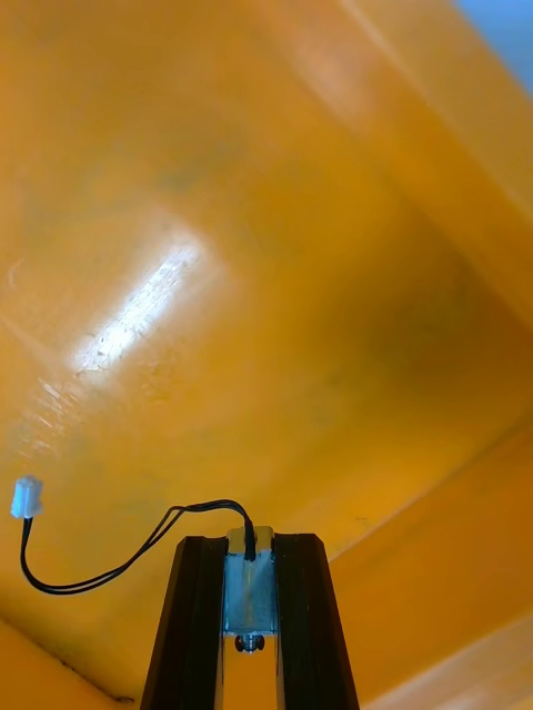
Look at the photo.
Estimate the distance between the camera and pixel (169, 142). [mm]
The estimated depth of pixel (169, 142) from the camera is 160 millimetres.

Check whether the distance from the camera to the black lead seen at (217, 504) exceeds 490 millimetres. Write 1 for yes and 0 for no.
0

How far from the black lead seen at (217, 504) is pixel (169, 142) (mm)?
The vector from pixel (169, 142) to the black lead seen at (217, 504) has a length of 159 millimetres.

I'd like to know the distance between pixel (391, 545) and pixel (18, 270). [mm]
In the real scene, pixel (391, 545) and pixel (18, 270) are separated by 200 millimetres, point to point.

